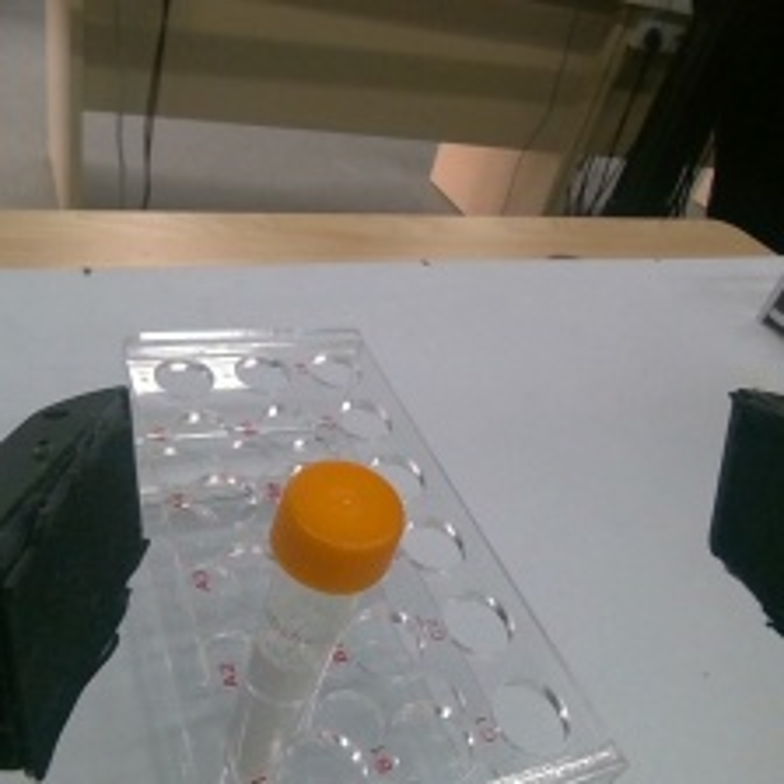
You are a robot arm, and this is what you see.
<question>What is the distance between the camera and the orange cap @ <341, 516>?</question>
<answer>Roughly 0.123m.</answer>
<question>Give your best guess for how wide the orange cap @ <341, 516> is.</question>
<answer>Roughly 0.019m.</answer>
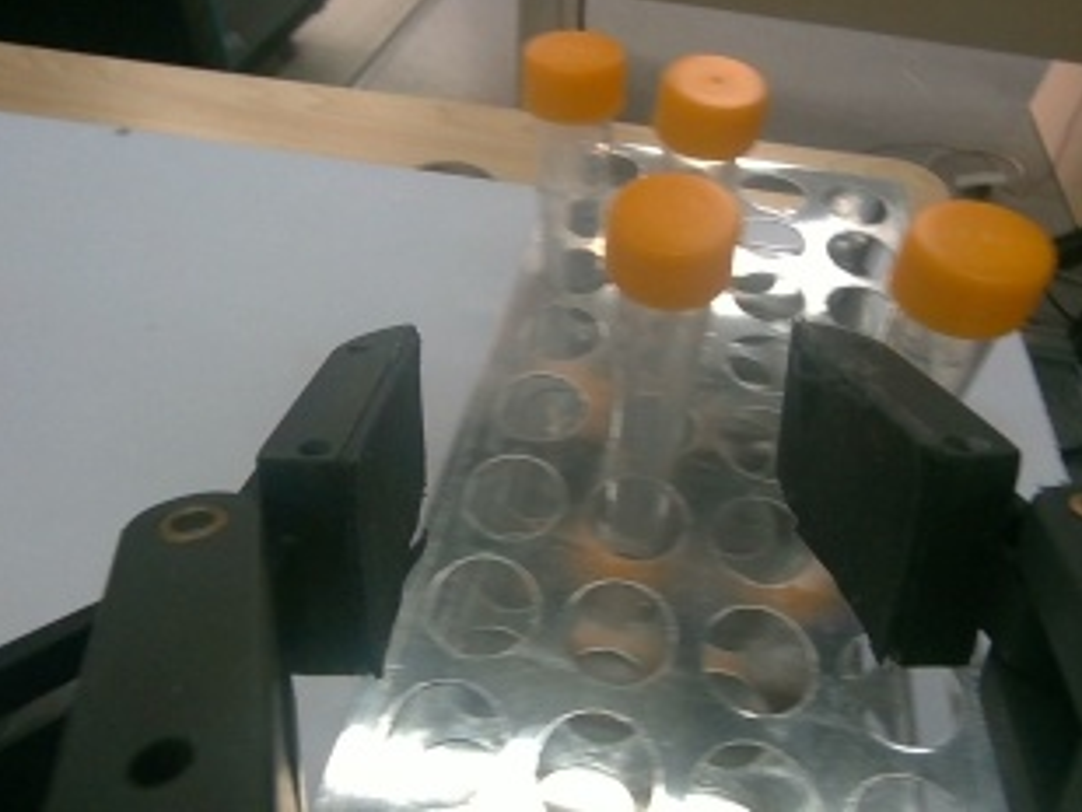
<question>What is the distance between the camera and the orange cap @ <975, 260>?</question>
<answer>Roughly 0.107m.</answer>
